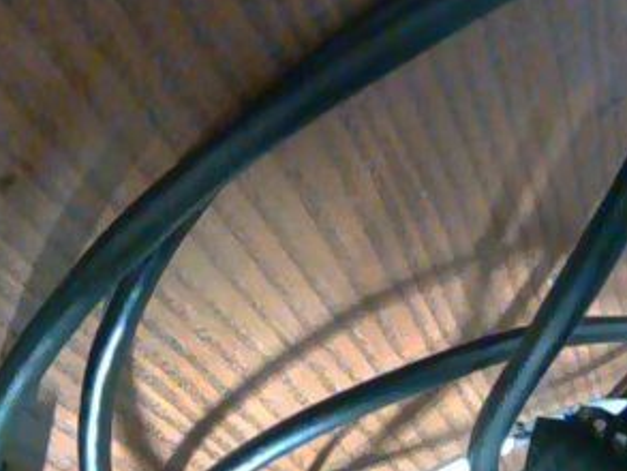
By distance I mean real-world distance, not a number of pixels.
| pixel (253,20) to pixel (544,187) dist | 2.5 inches. |
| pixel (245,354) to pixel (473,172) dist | 1.8 inches. |
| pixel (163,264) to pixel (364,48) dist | 1.4 inches. |
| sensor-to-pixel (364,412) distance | 4.8 inches. |
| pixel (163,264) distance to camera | 3.4 inches. |
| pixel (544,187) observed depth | 4.6 inches. |
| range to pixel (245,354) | 4.4 inches. |
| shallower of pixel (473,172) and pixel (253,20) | Pixel (253,20). |
